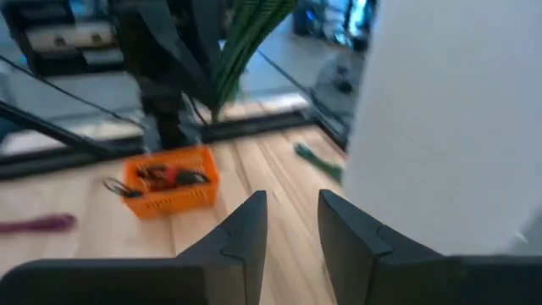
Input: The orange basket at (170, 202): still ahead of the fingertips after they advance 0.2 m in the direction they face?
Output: yes
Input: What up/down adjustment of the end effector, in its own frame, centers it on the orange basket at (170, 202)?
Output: down 0.171 m
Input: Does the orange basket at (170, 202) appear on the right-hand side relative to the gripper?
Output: no
